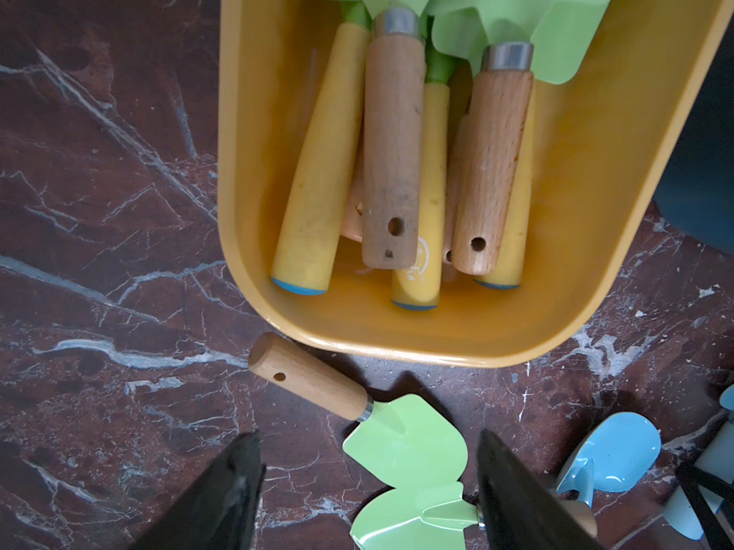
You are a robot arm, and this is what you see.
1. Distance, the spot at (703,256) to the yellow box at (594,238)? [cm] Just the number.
14.5
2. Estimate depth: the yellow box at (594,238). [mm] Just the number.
141
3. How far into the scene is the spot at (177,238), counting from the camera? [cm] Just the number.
17.5
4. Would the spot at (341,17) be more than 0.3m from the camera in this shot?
no
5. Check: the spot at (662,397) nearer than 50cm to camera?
yes
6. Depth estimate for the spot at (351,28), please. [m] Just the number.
0.121
